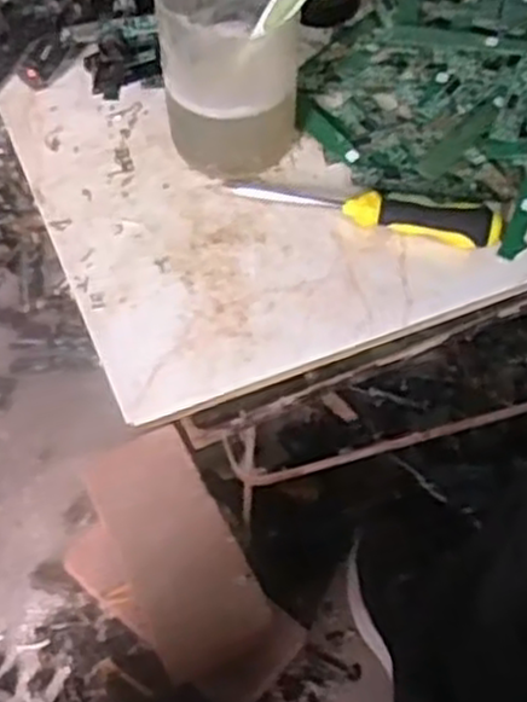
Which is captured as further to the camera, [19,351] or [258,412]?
[19,351]

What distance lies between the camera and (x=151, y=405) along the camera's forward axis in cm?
44.8

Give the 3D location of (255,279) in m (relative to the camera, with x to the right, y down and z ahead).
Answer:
(-0.005, -0.038, 0.495)

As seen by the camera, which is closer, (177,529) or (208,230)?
(208,230)

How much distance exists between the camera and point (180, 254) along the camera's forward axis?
0.500 metres

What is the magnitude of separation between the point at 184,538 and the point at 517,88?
0.442 meters

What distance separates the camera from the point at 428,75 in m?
0.552

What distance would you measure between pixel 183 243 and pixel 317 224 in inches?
2.99

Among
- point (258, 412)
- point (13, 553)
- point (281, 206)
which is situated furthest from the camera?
point (13, 553)

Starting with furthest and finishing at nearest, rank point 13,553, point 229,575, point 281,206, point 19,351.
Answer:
point 19,351 → point 13,553 → point 229,575 → point 281,206

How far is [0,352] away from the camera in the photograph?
97.9 cm

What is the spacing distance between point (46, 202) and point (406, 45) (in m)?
0.238

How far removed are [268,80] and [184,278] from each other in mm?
113

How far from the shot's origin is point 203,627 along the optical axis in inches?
28.40

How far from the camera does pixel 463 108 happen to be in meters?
0.536

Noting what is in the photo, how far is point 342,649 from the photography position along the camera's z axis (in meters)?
0.806

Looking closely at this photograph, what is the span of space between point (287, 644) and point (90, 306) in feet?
1.340

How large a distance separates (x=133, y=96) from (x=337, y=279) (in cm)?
18.0

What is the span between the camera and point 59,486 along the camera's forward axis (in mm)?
910

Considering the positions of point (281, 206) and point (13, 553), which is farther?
point (13, 553)

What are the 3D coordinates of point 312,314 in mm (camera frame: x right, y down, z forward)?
(26, -19, 485)

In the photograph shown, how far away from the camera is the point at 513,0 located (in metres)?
0.556

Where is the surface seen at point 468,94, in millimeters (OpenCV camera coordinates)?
(118, -147, 537)
